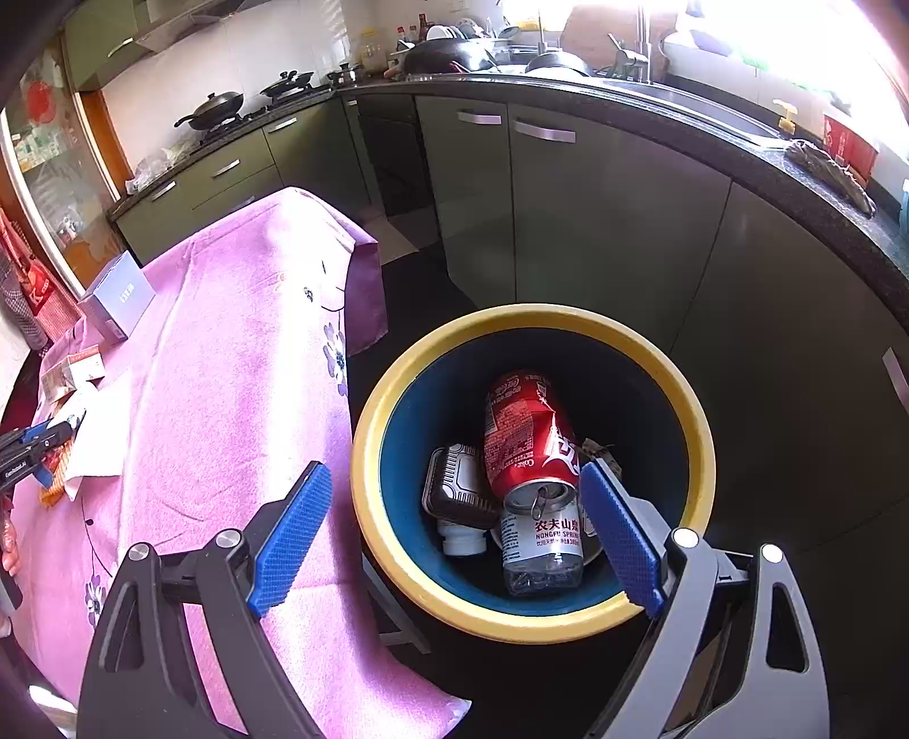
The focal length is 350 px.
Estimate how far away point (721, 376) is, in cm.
36.9
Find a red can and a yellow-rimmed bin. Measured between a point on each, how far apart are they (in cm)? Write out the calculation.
Red can: pixel (528, 452), depth ≈ 23.9 cm
Yellow-rimmed bin: pixel (623, 396), depth ≈ 25.9 cm
Offset across the image ≈ 9.2 cm
Depth offset = 25.9 − 23.9 = 2.0 cm
Distance = √(offset across the image² + depth offset²) = √(9.2² + 2.0²) = 9.4 cm
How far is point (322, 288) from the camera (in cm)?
29.8
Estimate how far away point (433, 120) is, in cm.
69.7
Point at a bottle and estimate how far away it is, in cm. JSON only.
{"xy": [541, 550], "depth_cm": 23.7}
